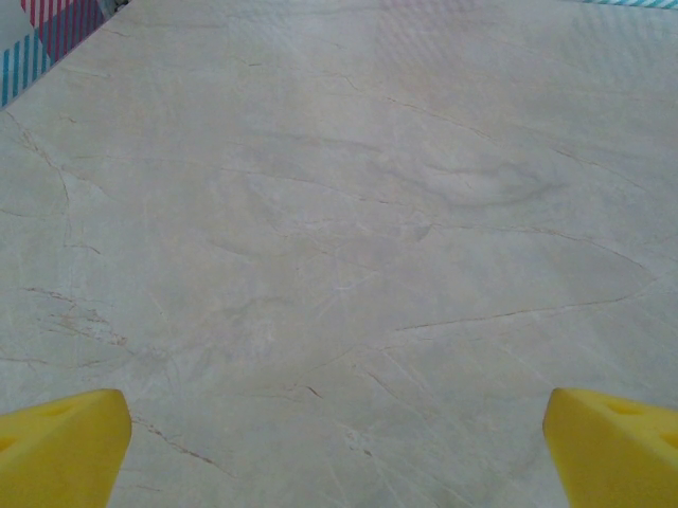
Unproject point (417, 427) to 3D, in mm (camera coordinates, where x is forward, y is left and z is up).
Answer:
(142, -29, -59)

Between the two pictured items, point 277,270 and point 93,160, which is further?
point 93,160

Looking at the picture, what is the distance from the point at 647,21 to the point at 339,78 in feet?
0.856

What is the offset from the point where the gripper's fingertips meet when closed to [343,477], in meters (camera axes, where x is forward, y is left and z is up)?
(0.040, -0.003, -0.036)

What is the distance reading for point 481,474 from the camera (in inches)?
5.25

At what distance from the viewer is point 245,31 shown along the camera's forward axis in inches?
12.32

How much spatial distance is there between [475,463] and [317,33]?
0.984 ft

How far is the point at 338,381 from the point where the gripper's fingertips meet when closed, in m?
0.060

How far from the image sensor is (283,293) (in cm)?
17.4

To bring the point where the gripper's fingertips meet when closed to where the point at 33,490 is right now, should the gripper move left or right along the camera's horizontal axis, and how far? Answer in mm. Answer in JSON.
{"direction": "left", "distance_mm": 49}

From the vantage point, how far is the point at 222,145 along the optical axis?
0.759ft

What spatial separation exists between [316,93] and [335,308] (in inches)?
6.13

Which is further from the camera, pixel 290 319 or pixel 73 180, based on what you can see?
pixel 73 180

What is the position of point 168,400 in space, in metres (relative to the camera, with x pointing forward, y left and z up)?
(0.147, 0.058, -0.052)

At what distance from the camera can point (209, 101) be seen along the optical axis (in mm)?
257

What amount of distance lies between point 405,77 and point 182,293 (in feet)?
0.662

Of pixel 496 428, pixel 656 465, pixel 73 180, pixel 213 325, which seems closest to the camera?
pixel 656 465

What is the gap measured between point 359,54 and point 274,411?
0.819ft

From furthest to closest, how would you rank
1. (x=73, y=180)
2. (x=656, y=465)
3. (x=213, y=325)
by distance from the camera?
(x=73, y=180)
(x=213, y=325)
(x=656, y=465)

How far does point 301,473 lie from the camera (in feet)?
0.437

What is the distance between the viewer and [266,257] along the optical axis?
18.5cm

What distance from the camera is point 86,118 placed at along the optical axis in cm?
24.6

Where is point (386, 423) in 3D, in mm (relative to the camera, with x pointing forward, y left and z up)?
(143, -18, -58)

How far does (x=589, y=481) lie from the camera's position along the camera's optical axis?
3.10 inches

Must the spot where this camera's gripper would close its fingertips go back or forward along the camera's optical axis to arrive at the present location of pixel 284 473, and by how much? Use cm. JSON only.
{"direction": "forward", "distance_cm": 4.0}

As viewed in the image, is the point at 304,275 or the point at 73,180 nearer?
the point at 304,275

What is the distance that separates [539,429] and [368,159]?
149mm
